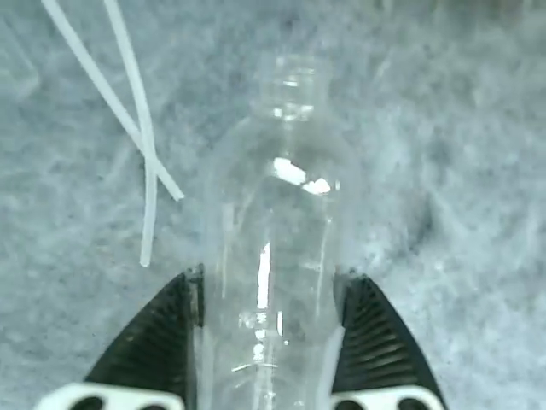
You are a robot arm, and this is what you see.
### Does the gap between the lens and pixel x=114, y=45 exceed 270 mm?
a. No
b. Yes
a.

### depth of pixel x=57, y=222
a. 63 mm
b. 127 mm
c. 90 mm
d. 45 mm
b.

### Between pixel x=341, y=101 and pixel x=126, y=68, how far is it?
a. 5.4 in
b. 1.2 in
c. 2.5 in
c.

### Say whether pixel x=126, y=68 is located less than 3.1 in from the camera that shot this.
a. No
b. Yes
a.

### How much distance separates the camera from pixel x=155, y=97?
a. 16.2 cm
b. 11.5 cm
b.

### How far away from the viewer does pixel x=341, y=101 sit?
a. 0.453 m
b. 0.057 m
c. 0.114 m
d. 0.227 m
c.

